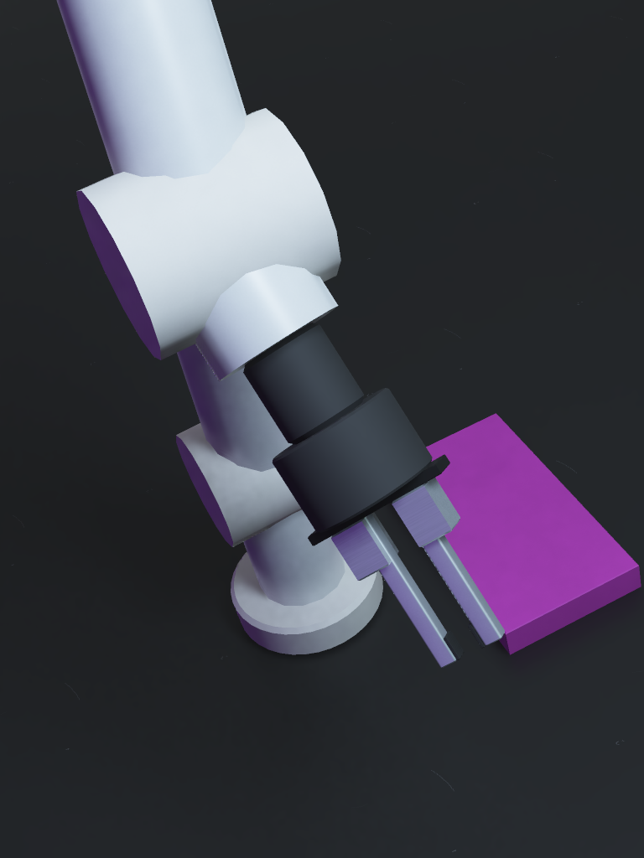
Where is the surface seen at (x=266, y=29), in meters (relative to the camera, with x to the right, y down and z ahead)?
(-0.086, -0.614, 2.082)

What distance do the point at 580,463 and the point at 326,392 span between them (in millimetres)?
585

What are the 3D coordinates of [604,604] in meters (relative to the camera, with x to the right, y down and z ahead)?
(0.232, 0.145, 1.116)

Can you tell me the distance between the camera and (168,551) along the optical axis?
1.28m

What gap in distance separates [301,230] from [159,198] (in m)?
0.07

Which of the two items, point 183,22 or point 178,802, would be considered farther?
point 178,802

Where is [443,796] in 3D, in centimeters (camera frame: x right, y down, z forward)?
(9.1, 27.6, 101.9)

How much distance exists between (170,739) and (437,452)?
358mm

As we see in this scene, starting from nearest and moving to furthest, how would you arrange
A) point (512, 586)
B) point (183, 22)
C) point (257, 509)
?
point (183, 22)
point (257, 509)
point (512, 586)

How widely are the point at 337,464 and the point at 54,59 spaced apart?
65.22 inches

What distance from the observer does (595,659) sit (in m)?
1.08

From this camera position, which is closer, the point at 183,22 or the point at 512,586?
the point at 183,22

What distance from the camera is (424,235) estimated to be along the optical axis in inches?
62.03

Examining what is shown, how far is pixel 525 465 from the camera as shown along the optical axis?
1.22m

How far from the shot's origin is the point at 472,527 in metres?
1.18

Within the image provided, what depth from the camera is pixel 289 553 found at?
1103mm

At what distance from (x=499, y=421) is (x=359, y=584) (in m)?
0.23

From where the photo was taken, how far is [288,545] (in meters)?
1.10

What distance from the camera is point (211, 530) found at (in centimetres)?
128.8

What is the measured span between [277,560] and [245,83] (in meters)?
1.05

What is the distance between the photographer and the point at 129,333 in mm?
1561

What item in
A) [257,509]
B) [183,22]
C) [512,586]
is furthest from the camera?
[512,586]

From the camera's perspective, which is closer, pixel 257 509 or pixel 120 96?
pixel 120 96
